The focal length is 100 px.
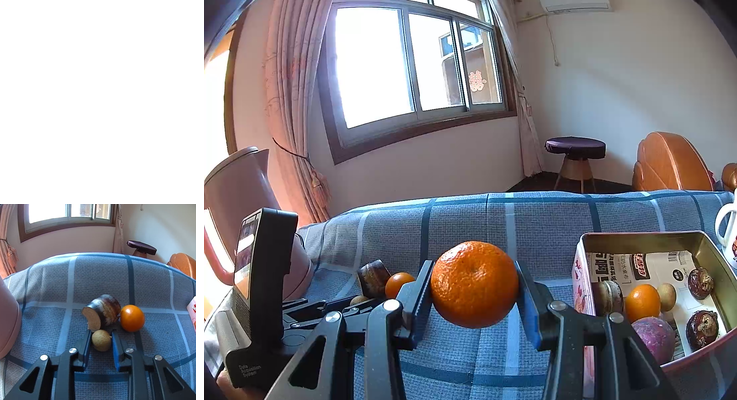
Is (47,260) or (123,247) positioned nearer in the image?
(47,260)

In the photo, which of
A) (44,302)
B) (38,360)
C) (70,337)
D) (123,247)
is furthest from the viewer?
(123,247)

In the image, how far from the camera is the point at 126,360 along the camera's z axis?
0.067 meters

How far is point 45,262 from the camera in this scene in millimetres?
163

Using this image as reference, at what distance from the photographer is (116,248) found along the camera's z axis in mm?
1947

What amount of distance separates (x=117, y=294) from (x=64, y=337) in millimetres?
107

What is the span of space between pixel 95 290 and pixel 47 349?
113 mm

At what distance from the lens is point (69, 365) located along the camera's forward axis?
2.32 inches

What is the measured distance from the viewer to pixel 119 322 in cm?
13.9

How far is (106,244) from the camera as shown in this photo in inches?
65.47

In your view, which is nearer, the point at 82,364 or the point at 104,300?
the point at 82,364

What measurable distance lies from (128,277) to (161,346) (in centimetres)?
12.8

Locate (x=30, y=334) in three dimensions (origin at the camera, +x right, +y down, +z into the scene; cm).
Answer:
(-10.6, 4.9, 11.6)

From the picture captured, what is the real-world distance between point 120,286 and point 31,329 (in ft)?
0.540

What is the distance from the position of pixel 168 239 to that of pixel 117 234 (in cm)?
117.9

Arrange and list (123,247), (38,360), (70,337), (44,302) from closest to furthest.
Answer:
(38,360) < (70,337) < (44,302) < (123,247)

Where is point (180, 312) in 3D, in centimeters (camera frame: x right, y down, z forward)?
(18.4, 2.1, 15.7)

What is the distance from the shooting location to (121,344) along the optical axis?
3.33 inches

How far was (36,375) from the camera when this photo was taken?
4.7cm

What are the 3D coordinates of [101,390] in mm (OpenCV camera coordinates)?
(3, 98, 74)

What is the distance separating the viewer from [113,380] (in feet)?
0.275

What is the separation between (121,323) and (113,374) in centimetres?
6.8

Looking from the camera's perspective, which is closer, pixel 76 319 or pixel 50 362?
pixel 50 362
